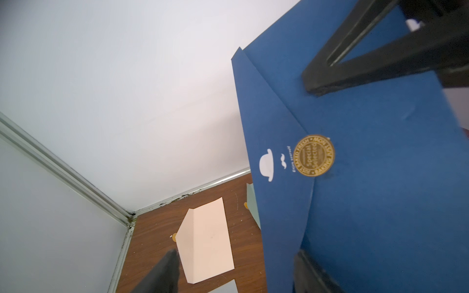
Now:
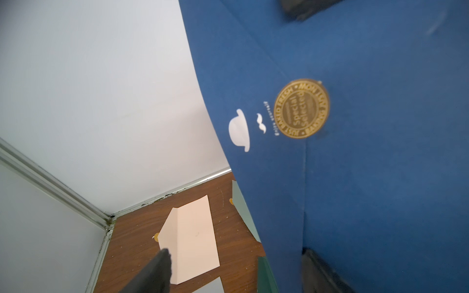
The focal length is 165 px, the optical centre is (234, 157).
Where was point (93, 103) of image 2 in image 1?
[118, 110]
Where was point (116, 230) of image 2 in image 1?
[137, 228]
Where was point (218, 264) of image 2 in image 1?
[232, 267]
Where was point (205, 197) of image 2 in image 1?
[220, 199]
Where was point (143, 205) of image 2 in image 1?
[161, 204]
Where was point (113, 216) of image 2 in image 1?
[134, 214]
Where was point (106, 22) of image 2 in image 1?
[130, 35]
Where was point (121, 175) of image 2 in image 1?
[141, 176]
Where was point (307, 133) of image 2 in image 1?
moved
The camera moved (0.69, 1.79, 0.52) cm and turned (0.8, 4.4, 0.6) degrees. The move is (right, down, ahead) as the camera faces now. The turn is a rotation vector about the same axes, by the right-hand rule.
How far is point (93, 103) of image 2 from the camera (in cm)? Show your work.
Same point in image 1: (118, 110)
Lens distortion: small
Corrected for the turn = (118, 110) rotated by (-0.8, -4.4, -0.6) degrees = (98, 111)
Shift in y = 111 − 103 = 8 px, too small to triangulate
Depth by eye ≈ 40.6 cm
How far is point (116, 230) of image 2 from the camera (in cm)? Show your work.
Same point in image 1: (137, 228)
Lens distortion: small, but non-square pixels can throw off triangulation
Depth by eye ≈ 54.8 cm
